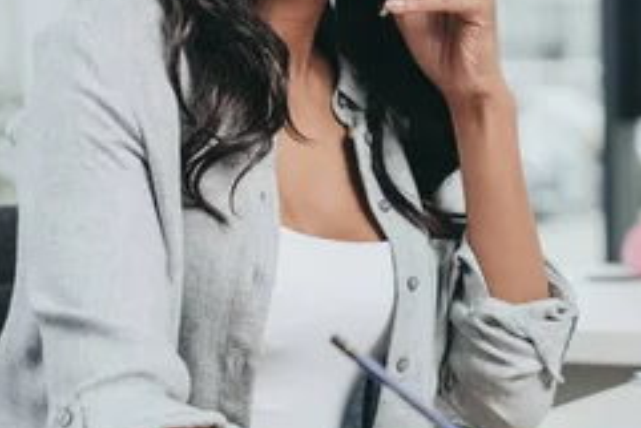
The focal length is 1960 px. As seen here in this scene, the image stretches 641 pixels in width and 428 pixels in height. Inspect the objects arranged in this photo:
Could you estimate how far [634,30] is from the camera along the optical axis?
4.62 m

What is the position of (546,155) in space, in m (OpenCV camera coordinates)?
(0.55, -0.14, 4.75)

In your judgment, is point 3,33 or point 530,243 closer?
point 530,243

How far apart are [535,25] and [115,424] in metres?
3.62

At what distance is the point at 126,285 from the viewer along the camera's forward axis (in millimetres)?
1306

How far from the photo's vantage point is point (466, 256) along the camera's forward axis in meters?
1.63

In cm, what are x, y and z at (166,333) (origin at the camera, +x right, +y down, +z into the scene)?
(-10, 8, 135)

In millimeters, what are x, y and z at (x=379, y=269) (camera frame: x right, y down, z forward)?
(46, 44, 1556)

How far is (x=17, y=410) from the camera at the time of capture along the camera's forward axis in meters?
1.46

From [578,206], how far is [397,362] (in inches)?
127

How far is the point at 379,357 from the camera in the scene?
1.56 meters

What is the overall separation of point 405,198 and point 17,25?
3.38m

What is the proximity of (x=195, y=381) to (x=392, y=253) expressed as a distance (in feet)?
0.63

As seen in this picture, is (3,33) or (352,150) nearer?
(352,150)

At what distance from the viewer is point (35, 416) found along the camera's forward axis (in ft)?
4.76

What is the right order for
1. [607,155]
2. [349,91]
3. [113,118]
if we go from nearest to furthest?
1. [113,118]
2. [349,91]
3. [607,155]

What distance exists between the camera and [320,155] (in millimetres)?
1593

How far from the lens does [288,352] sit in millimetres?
1520

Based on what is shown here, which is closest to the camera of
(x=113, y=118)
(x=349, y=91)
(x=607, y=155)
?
(x=113, y=118)

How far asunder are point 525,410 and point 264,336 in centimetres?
26

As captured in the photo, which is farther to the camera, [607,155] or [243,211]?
[607,155]

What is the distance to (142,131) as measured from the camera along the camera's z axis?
1.40 metres

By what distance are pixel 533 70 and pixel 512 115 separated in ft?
10.4
